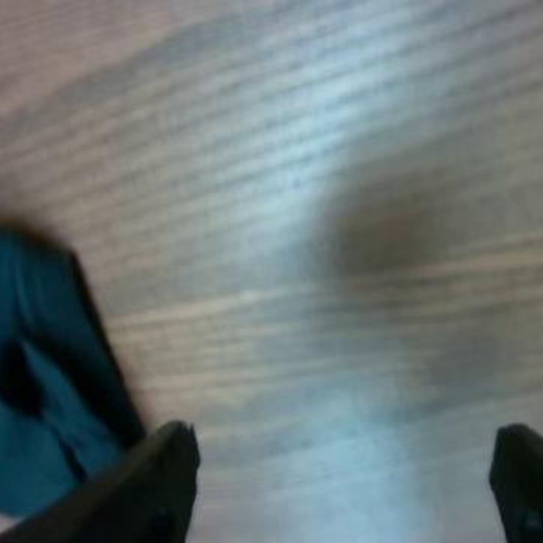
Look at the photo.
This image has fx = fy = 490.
If the end effector travels 2 in straight along where it's pointed, does it stop short of the dark fabric seen at (2, 417)?
Answer:
yes
Which way must you shift to be aligned with the dark fabric seen at (2, 417): left or right?
Answer:
left
